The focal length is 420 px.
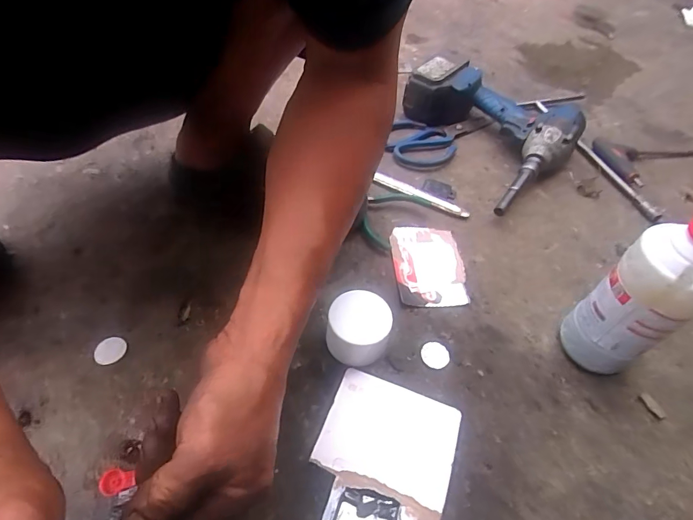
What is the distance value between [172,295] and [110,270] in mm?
78

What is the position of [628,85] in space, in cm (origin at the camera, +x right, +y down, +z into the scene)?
(57.8, -35.7, 86.3)

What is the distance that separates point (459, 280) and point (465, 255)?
39 mm

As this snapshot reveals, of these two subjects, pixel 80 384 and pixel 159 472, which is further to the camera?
pixel 80 384

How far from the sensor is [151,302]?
16.79 inches

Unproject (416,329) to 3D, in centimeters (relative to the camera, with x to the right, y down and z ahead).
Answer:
(7.0, 7.0, 42.3)

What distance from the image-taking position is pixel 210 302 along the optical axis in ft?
1.399

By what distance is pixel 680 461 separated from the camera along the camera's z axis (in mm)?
352

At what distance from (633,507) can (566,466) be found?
0.168 feet

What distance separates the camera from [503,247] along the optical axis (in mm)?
507

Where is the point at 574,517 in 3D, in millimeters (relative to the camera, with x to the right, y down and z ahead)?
(175, 199, 325)

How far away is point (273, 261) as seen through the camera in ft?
0.869

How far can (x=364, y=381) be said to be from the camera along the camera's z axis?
0.382m

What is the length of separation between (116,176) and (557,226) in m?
0.569

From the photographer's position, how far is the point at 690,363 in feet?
1.345

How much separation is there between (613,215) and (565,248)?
12.8cm

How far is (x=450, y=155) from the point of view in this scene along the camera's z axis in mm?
615

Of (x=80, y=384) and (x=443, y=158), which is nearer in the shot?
(x=80, y=384)

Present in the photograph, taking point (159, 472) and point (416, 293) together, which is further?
point (416, 293)

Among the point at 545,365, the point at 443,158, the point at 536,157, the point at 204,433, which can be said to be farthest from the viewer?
the point at 443,158

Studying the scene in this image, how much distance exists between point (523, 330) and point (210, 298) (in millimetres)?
321

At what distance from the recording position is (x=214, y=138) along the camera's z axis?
18.53 inches

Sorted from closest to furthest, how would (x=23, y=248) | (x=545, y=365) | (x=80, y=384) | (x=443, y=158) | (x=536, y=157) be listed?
(x=80, y=384), (x=545, y=365), (x=23, y=248), (x=536, y=157), (x=443, y=158)
